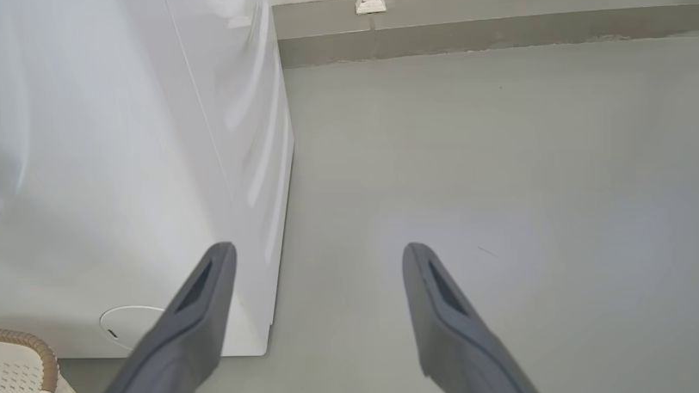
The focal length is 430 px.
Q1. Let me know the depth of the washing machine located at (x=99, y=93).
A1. ~22.4 cm

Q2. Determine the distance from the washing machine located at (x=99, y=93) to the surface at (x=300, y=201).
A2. ~43.3 cm

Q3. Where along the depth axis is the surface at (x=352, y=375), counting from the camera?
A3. ~45.1 cm

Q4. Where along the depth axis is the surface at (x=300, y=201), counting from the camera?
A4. ~64.6 cm

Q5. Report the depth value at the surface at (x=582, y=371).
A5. ~44.1 cm

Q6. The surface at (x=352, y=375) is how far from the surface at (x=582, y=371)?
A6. ~22.9 cm

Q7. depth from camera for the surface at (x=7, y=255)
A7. ~32.0 cm

